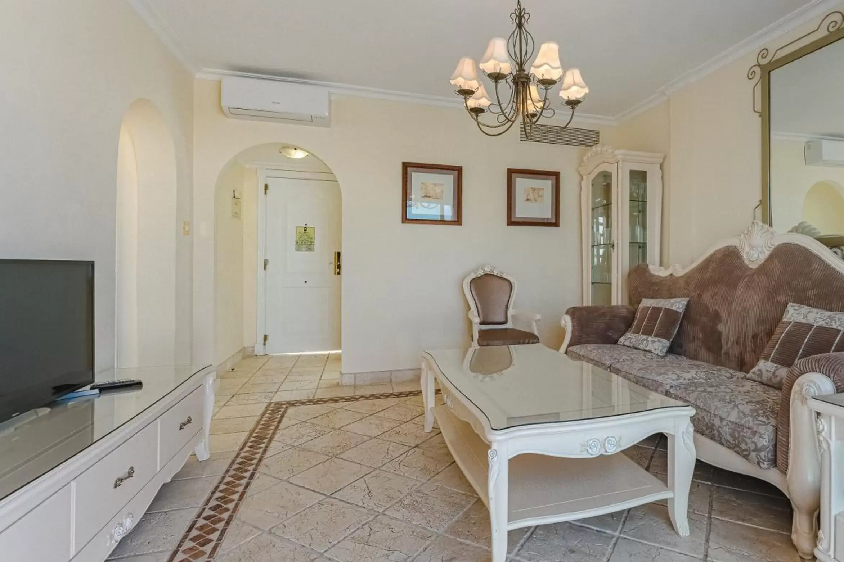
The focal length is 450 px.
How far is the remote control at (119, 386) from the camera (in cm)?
186.7
